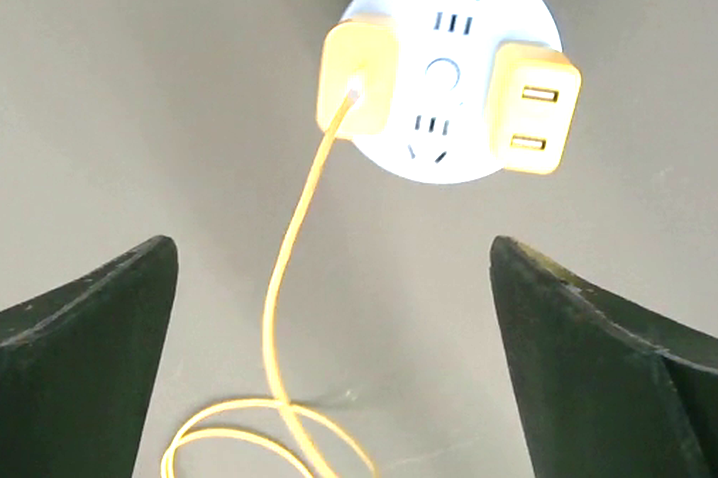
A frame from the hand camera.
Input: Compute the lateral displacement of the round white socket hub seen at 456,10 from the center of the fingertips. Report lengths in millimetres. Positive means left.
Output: -49
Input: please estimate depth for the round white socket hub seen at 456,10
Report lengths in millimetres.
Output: 231
